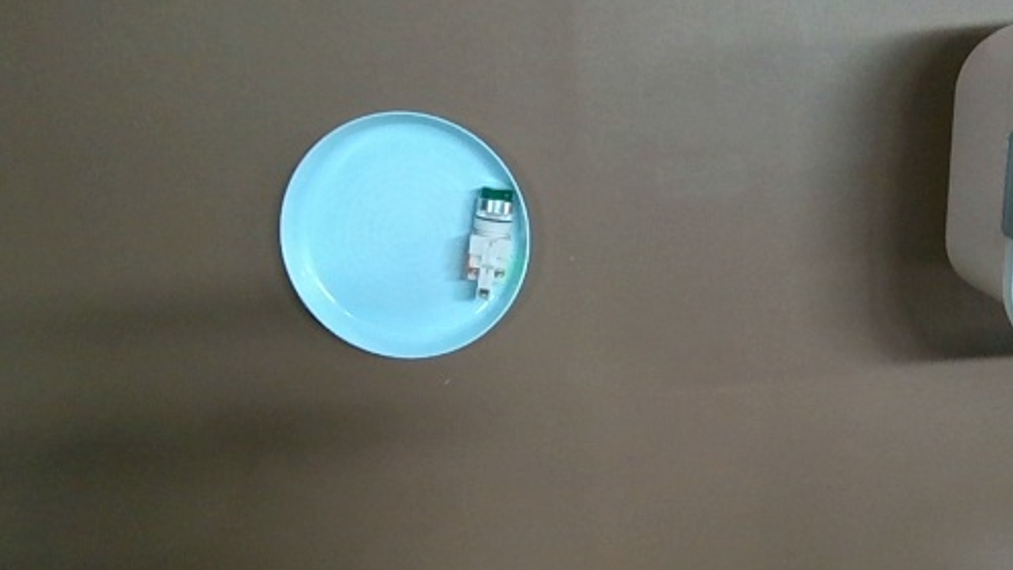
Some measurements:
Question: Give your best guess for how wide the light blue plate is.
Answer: roughly 18.5 centimetres

